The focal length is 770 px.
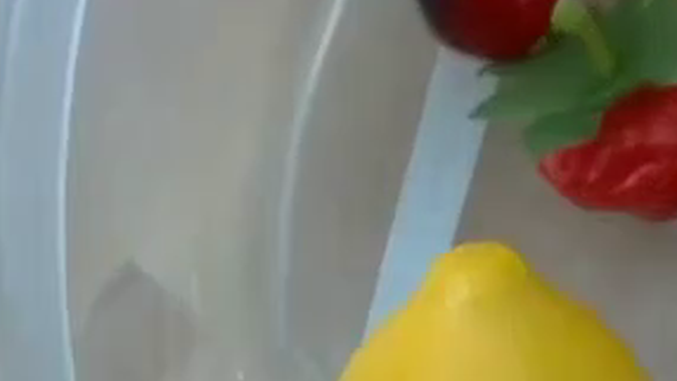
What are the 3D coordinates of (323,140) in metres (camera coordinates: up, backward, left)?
(0.010, -0.174, 0.003)

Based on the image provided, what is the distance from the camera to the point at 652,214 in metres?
0.123

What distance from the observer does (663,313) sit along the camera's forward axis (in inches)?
5.47

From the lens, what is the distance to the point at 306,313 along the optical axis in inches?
7.21

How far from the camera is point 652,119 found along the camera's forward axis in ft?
0.374

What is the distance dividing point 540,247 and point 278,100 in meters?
0.067

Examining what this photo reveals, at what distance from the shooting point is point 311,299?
0.597 feet

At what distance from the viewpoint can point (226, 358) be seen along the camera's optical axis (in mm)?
186

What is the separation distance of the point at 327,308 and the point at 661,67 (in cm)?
9.5

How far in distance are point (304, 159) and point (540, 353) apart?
0.105 m

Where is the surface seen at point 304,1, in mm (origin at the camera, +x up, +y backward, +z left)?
(39, -168, 7)

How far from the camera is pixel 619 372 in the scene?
81 mm

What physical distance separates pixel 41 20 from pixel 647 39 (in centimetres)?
11.1

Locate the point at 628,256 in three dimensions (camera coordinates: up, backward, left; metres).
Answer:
(-0.012, -0.138, -0.054)

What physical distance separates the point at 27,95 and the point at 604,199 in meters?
0.109

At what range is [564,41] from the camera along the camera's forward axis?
0.125m

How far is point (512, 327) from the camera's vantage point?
0.266 ft
